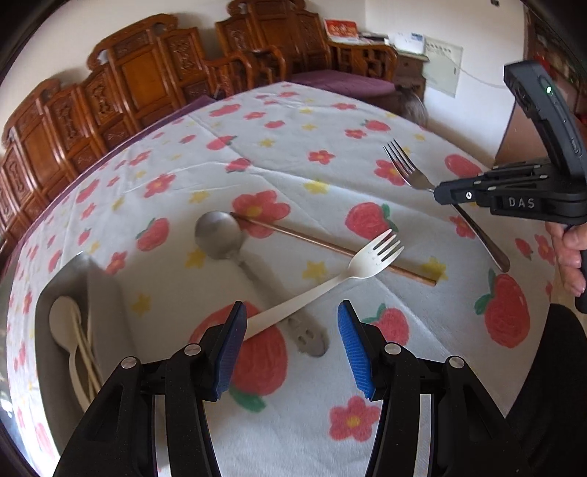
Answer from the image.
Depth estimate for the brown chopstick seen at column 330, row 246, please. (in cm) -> 19.4cm
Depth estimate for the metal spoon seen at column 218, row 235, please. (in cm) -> 20.0cm
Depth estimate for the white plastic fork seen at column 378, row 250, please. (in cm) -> 17.6cm
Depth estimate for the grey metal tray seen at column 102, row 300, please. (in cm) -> 14.0cm
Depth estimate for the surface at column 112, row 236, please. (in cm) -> 23.6cm
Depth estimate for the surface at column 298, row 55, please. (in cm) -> 100.5cm
